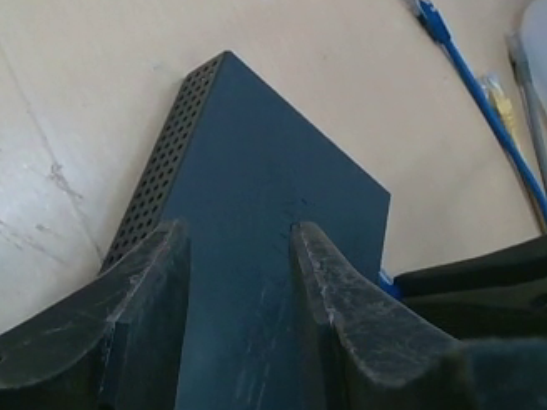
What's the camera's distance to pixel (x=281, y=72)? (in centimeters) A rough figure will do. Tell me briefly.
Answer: Measured from the camera, pixel (x=281, y=72) is 29 centimetres away.
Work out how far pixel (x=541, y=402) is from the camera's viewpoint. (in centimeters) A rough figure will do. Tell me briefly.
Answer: Looking through the camera, pixel (x=541, y=402) is about 3 centimetres away.
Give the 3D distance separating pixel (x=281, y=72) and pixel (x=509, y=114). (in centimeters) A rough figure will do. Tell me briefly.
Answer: As the crow flies, pixel (x=281, y=72) to pixel (x=509, y=114) is 23 centimetres.
